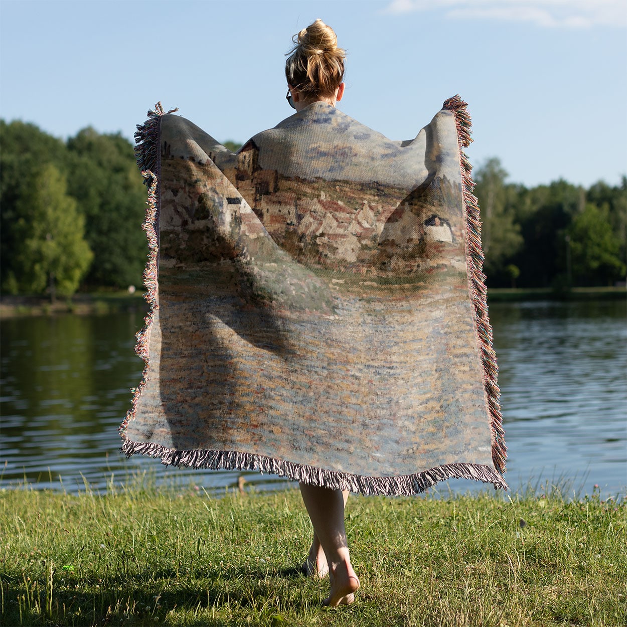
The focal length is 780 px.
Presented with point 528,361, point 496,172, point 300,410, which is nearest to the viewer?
point 300,410

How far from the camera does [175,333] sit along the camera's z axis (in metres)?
3.10

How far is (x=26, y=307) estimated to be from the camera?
4991 cm

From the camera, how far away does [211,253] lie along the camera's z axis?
3.04 m

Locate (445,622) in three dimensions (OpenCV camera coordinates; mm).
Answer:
(444, 1043, 2619)

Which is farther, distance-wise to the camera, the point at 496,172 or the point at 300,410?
the point at 496,172

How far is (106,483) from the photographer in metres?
8.51

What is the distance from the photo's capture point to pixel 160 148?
319 centimetres

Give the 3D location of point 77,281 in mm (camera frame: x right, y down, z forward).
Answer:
(-15397, -2115, 50781)

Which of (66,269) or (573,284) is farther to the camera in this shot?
(573,284)

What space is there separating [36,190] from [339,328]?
52456mm

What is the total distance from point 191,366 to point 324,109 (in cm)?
114

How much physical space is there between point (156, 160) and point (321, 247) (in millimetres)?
796

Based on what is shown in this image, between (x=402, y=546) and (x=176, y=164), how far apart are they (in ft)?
6.43

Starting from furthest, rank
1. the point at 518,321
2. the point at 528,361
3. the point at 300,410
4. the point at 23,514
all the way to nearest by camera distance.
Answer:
the point at 518,321
the point at 528,361
the point at 23,514
the point at 300,410

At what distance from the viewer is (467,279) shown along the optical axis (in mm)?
3141

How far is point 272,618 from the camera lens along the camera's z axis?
109 inches

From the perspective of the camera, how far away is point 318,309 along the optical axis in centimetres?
301

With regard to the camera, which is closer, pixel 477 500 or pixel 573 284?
pixel 477 500

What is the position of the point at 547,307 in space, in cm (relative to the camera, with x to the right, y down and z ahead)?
(1498, -40, 4972)

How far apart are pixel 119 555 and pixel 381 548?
3.97 feet

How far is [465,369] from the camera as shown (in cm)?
312

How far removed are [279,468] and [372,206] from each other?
1072 mm
